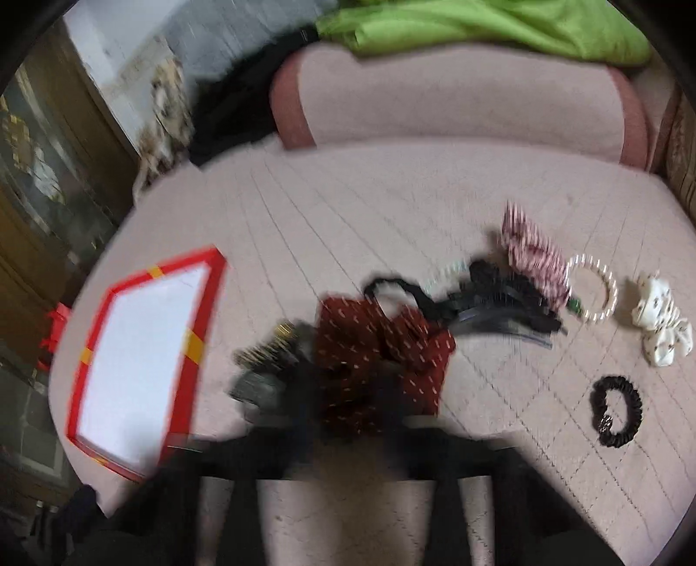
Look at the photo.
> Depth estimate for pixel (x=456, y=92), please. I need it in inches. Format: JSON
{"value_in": 12.1}
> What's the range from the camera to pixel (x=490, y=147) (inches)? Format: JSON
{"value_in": 12.5}
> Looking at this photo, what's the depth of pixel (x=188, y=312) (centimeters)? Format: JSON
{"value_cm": 26.1}
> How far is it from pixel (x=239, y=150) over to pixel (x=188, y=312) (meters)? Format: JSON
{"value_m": 0.454}
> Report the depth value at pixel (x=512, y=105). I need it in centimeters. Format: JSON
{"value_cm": 28.2}
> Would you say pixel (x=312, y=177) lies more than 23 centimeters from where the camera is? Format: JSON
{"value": true}
